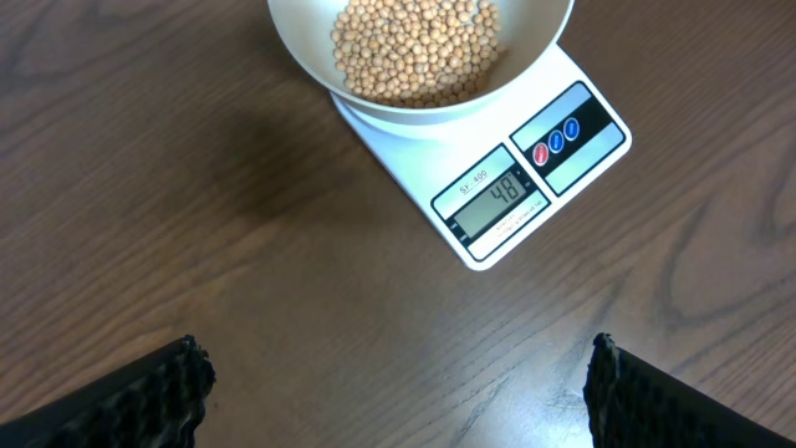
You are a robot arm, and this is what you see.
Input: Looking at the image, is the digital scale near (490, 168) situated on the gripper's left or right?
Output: right
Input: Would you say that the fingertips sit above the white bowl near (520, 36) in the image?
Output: no
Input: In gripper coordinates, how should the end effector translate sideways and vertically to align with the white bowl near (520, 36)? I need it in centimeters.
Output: 7.6 cm to the right / 6.6 cm up
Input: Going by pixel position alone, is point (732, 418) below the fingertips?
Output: yes
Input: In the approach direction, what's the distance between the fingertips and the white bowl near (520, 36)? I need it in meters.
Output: 0.211 m
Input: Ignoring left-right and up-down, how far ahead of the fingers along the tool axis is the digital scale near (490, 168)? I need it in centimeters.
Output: 20.3 cm
